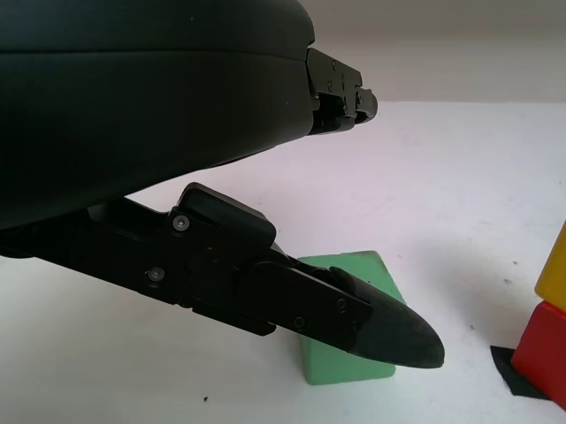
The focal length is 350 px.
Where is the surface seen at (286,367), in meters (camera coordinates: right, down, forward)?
(0.002, 0.091, 0.198)

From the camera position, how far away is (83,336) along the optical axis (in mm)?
220

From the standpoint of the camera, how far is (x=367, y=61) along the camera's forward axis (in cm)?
51.1

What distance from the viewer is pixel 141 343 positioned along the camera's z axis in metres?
0.214

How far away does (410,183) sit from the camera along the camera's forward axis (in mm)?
350

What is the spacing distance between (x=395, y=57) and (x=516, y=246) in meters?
0.342

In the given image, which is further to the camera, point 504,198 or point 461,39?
point 461,39

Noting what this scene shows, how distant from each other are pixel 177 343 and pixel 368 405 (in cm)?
11.6

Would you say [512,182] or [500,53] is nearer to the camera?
[512,182]

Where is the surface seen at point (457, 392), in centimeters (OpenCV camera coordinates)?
(9.3, 9.7, 18.2)

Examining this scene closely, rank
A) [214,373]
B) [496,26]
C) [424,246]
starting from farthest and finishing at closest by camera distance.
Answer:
[496,26], [424,246], [214,373]

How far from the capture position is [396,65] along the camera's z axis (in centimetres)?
50.5

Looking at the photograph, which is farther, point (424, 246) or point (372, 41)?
point (372, 41)

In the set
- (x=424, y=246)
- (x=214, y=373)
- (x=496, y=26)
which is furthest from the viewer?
(x=496, y=26)

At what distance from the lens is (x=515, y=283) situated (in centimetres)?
23.8

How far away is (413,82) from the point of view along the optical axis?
0.509m

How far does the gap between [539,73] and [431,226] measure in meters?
0.360

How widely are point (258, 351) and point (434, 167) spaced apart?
27.3 cm

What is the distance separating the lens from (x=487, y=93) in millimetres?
501

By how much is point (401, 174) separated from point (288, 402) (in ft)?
0.847

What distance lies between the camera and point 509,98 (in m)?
0.498

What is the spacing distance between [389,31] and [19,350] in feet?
1.756

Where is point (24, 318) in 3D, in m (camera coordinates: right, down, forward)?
(-0.176, 0.075, 0.234)
